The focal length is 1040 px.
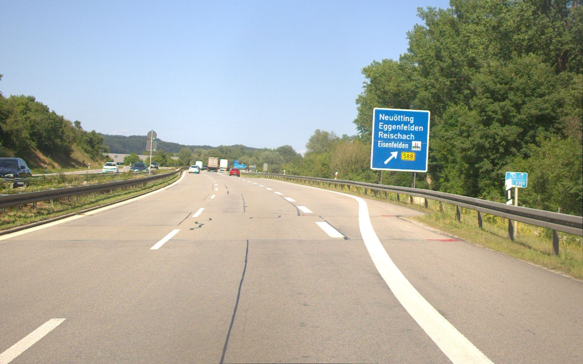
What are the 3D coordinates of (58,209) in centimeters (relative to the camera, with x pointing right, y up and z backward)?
(-703, -94, -3162)

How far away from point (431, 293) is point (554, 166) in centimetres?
6364

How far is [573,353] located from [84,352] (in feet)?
13.3

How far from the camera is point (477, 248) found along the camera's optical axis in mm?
19346

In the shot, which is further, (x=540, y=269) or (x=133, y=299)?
(x=540, y=269)

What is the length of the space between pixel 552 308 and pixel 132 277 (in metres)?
5.83

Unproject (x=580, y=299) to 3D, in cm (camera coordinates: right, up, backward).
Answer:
(335, -139, -1197)

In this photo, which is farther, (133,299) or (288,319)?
(133,299)

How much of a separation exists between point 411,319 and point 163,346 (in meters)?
2.78

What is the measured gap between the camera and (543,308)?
37.0 ft

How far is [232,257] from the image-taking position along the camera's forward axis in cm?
1743

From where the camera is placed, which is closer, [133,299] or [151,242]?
[133,299]

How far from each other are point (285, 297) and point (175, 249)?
23.7 feet

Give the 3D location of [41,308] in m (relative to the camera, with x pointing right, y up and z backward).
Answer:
(-2.68, -1.40, -11.22)

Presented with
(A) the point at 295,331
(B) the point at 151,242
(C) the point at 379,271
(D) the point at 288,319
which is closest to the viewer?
(A) the point at 295,331

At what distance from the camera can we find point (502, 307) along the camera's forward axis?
448 inches

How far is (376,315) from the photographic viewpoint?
10.7 metres

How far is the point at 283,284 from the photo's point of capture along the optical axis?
531 inches

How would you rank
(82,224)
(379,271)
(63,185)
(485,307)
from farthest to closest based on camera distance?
(63,185)
(82,224)
(379,271)
(485,307)

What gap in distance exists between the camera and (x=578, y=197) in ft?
227

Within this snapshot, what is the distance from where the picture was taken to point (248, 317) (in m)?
10.5

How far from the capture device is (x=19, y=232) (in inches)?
928

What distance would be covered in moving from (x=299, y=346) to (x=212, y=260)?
8.08 meters
